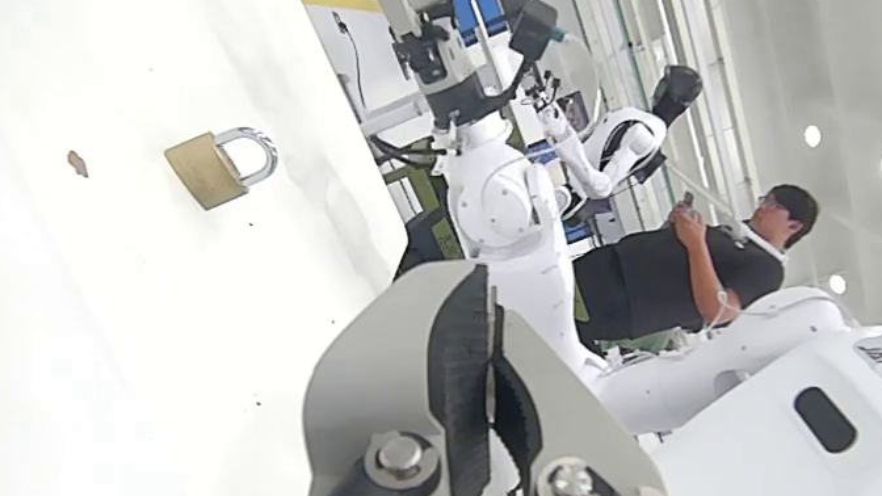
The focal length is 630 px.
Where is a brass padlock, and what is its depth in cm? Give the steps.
Location: (202, 164)
Opposite edges: (212, 133), (239, 196)
Apparent span = √((239 − 212)² + (196 − 133)²) = 69 px
True span ≈ 4.2 cm
Distance from the camera = focal length × true span / apparent span = 630 × 4.2 / 69 = 38.3 cm
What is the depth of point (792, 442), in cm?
42.9
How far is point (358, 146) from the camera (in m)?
0.823
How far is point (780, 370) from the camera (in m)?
0.503
